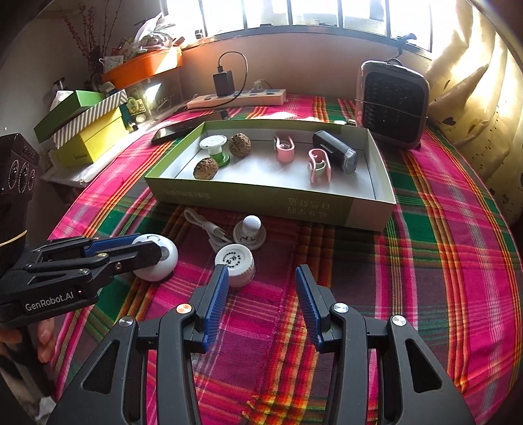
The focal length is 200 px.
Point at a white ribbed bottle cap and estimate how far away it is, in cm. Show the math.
Position in the image: (236, 265)
Opposite edges: (225, 246), (249, 282)
Size in the image = √((249 − 225)² + (282 − 246)²) = 43 px
Physical size ≈ 3.1 cm
Depth = focal length × physical size ÷ size in the image = 200 × 3.1 ÷ 43 = 14.4 cm
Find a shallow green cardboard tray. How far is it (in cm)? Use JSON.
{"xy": [261, 196], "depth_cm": 16.3}
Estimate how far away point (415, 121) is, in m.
0.203
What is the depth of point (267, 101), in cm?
40.6
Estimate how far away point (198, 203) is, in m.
0.196
